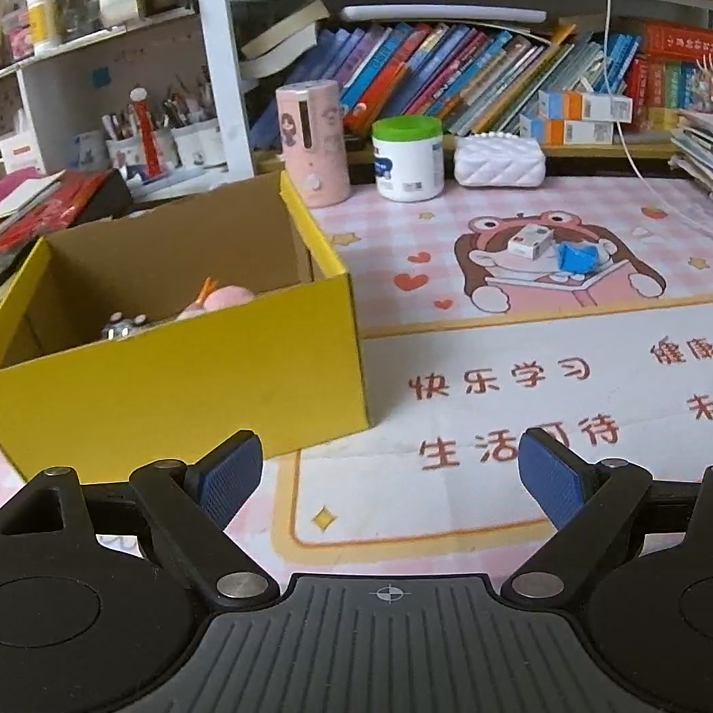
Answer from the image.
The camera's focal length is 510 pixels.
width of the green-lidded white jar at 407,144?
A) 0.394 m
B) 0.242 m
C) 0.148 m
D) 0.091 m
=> D
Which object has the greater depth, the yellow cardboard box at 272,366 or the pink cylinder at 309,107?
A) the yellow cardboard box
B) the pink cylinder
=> B
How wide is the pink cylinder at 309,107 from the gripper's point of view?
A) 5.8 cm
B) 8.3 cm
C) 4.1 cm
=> B
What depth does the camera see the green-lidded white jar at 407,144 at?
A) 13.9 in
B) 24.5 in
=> B
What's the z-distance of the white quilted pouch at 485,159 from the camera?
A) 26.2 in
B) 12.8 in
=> A
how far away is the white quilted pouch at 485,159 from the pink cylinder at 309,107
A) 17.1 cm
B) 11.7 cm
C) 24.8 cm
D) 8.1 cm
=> C
